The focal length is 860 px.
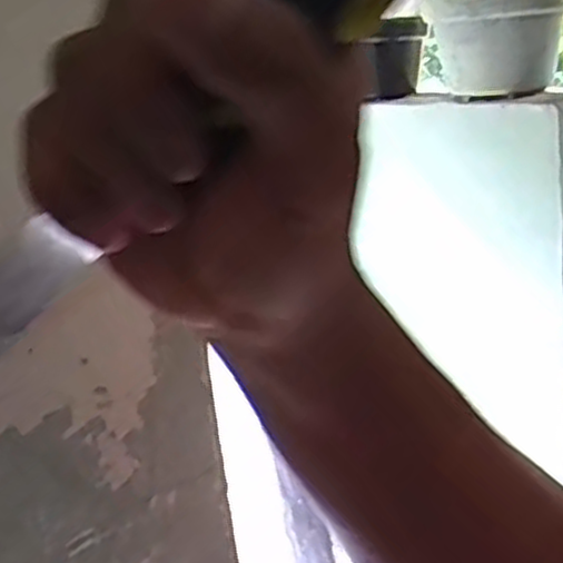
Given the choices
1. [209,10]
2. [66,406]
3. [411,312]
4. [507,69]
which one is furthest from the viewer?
[411,312]

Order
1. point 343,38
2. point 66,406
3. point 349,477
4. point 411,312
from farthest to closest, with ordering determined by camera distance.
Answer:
point 411,312, point 66,406, point 349,477, point 343,38

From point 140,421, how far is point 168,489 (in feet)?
0.117

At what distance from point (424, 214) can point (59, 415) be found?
3.554 feet

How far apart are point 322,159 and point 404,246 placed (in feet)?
3.970

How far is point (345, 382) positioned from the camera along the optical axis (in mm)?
256

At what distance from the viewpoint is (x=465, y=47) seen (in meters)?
1.202

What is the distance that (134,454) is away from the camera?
34.5 cm

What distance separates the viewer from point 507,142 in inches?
48.14

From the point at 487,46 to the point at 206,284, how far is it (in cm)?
106.9

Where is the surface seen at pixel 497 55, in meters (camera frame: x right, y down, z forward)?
(0.310, -0.324, 1.204)

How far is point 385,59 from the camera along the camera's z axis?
1.375 metres

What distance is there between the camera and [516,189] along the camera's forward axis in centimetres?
123.9

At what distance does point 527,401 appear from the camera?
1.421 m

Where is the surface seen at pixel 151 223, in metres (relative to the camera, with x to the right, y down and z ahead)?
(-0.031, -0.014, 0.208)

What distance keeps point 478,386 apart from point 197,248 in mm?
1298

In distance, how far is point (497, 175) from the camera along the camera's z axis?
49.19 inches

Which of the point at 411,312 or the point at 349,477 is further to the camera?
the point at 411,312

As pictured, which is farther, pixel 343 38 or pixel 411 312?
pixel 411 312

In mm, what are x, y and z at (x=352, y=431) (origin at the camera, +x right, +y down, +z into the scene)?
(22, 46, 267)

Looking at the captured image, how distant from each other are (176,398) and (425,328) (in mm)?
1126

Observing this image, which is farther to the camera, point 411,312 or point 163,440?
point 411,312

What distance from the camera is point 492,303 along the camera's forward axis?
136.5 centimetres
